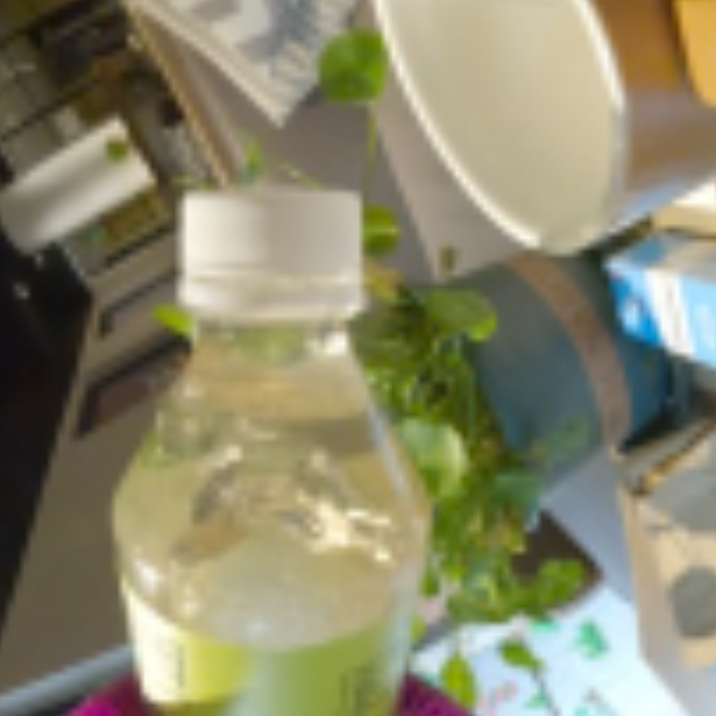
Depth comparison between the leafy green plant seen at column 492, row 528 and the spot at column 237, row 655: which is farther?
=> leafy green plant seen at column 492, row 528
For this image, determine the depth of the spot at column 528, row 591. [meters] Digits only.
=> 0.297
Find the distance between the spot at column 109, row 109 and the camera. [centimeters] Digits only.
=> 524.4
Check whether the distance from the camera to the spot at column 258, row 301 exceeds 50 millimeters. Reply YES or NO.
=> YES
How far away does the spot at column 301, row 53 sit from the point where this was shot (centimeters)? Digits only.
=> 102.0
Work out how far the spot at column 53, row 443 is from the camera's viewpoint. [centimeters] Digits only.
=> 375.2
